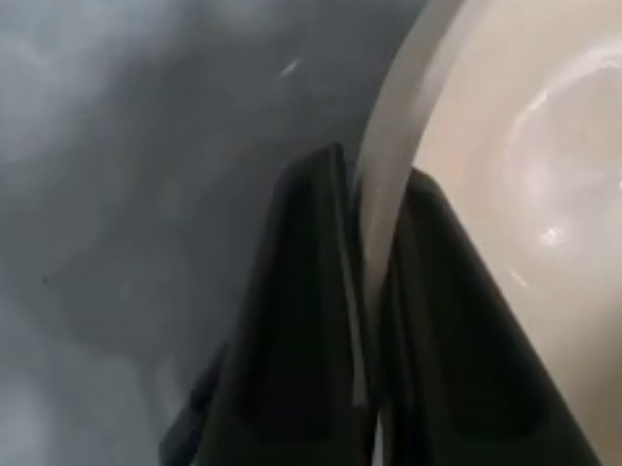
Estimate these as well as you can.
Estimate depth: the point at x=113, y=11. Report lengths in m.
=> 0.58 metres
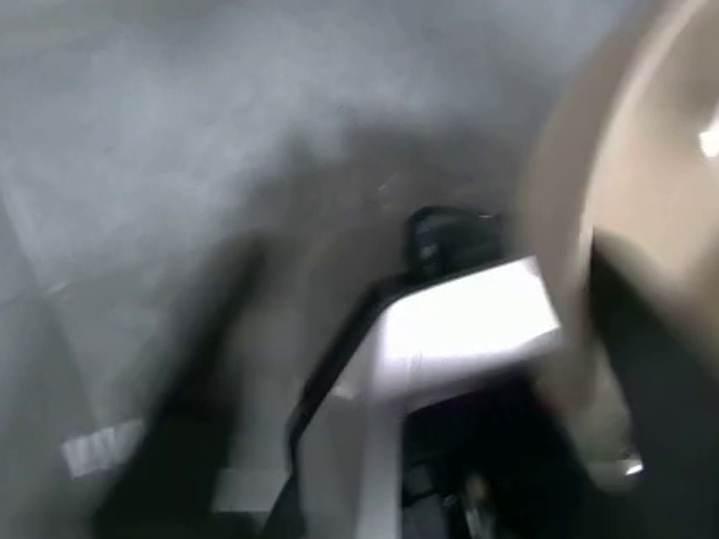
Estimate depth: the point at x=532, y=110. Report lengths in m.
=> 0.63 metres
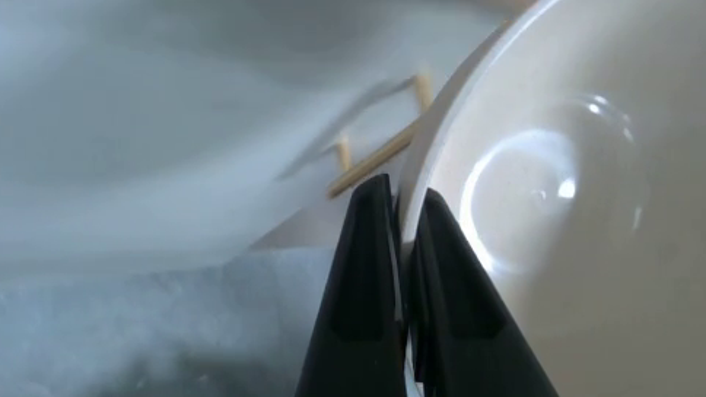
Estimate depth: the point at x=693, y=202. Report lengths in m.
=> 0.18 metres
